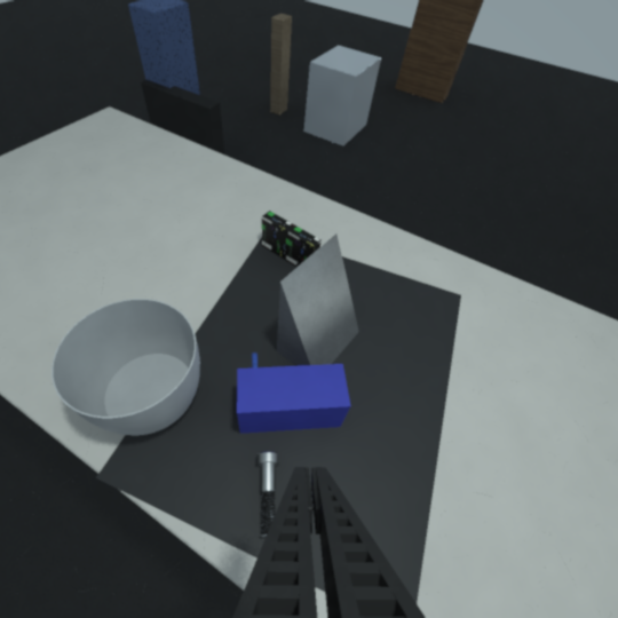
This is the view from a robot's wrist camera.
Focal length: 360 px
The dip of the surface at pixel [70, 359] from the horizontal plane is 87°.
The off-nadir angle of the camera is 37°.
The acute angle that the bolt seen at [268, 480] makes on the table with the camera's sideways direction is 86°.
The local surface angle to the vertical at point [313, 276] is 25°.
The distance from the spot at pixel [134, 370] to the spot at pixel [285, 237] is 291 millimeters.
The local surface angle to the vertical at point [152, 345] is 19°.
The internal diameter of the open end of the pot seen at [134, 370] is 138 millimeters.
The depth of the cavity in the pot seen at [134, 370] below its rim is 97 millimeters.
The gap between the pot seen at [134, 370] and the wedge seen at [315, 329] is 99 millimeters.
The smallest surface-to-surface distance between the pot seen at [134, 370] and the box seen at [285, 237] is 222 millimeters.
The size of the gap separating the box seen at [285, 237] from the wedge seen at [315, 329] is 65 millimeters.
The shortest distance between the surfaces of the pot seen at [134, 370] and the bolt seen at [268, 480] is 97 millimeters.
